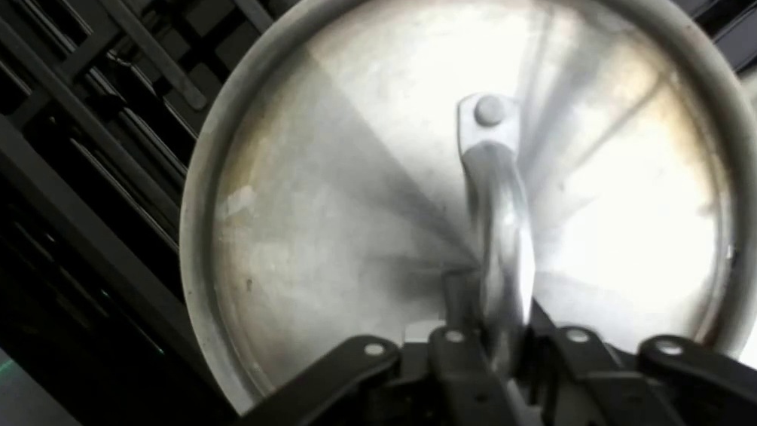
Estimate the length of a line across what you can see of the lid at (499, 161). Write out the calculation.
Physical span ≈ 19.1 cm
Opposite edges: (183, 210), (754, 122)
Apparent span = √((754 − 183)² + (210 − 122)²) = 578 px
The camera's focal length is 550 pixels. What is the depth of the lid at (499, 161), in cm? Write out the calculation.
Depth = focal length × physical span ÷ apparent span = 550 × 19.1 ÷ 578 = 18.2 cm
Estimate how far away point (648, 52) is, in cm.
17.9
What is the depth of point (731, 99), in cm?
17.5
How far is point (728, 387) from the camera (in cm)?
10.6
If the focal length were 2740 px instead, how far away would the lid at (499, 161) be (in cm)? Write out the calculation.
Depth = focal length × physical span ÷ apparent span = 2740 × 19.1 ÷ 578 = 90.5 cm
